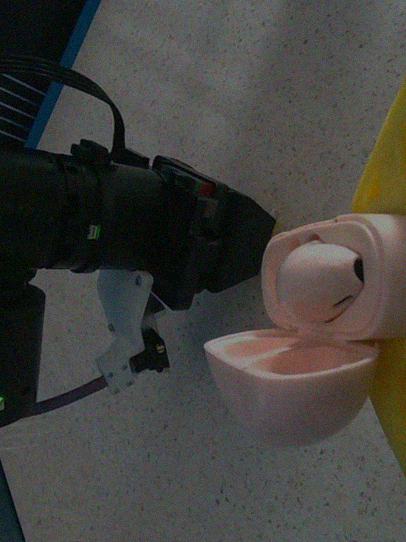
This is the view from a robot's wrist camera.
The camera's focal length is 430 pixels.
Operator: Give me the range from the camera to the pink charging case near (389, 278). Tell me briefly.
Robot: Roughly 59 mm.
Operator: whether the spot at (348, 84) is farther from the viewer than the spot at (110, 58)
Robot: Nope.
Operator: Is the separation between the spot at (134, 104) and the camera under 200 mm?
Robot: Nope.
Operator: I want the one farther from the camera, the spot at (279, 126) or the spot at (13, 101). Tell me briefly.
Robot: The spot at (13, 101) is further away.
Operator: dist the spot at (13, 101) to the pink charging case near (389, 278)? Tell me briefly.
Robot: My estimate is 657 mm.
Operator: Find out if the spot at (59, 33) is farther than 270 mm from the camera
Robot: Yep.
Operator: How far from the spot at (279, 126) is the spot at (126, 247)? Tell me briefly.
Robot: Looks like 163 mm.
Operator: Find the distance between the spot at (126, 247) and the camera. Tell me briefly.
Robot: The camera is 219 mm from the spot at (126, 247).
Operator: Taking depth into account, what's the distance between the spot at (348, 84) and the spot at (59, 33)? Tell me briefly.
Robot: Approximately 462 mm.
